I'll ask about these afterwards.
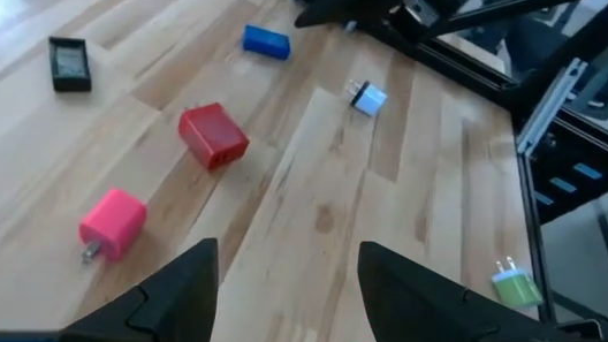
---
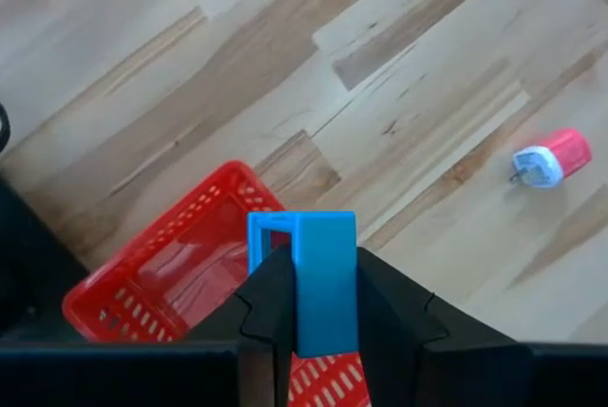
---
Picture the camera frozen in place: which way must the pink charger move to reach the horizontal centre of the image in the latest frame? left
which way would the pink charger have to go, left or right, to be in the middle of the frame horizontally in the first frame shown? right
